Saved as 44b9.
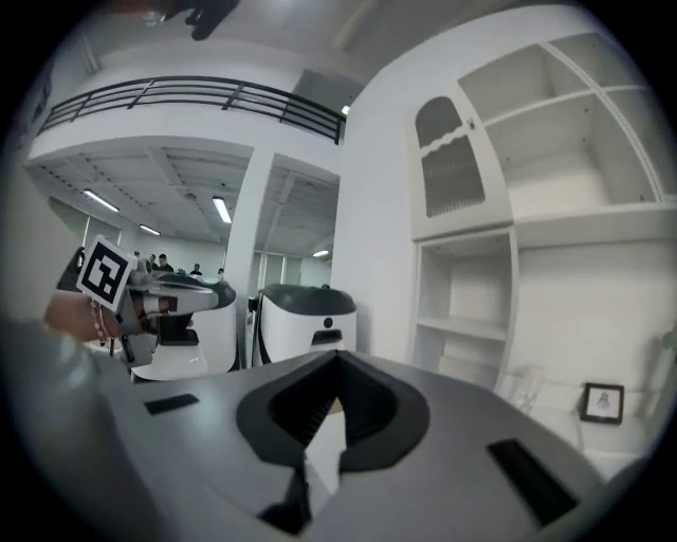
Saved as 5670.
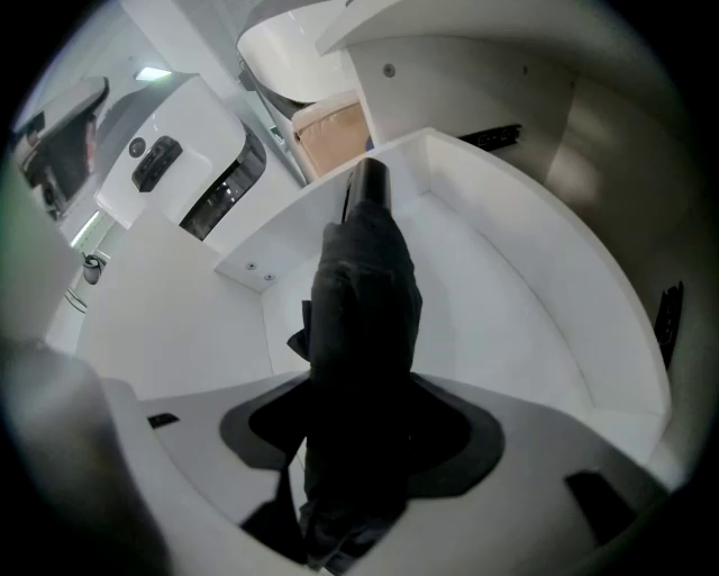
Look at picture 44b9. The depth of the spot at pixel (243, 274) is one hundred twenty-one centimetres.
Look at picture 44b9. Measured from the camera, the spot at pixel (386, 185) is one hundred centimetres away.
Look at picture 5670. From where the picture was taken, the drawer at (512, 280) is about thirteen centimetres away.
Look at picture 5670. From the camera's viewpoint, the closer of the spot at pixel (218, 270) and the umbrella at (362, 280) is the umbrella at (362, 280).
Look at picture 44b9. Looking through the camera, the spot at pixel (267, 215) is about three hundred nine centimetres away.
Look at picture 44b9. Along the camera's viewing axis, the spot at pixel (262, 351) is seventy centimetres out.
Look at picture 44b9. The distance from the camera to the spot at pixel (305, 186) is two hundred thirty-eight centimetres.
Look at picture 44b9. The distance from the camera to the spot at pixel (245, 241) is one hundred twenty-three centimetres.
